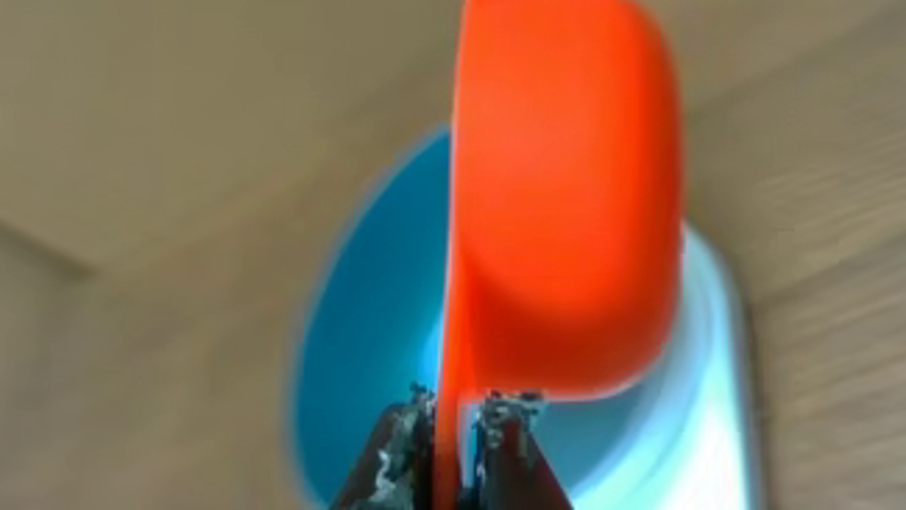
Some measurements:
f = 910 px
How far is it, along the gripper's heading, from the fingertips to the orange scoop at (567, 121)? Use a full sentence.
Looking down the gripper's axis, the fingertips are behind the orange scoop at (567, 121) by 1.8 centimetres.
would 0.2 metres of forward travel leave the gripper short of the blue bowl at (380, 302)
Yes.
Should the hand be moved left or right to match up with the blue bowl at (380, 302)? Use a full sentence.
Compared with the jaws, the blue bowl at (380, 302) is off to the left.
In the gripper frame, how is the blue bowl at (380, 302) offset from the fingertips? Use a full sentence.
Using the gripper's own axes, the move from the fingertips to the blue bowl at (380, 302) is 4.5 centimetres to the left, 17.3 centimetres down and 27.0 centimetres forward.
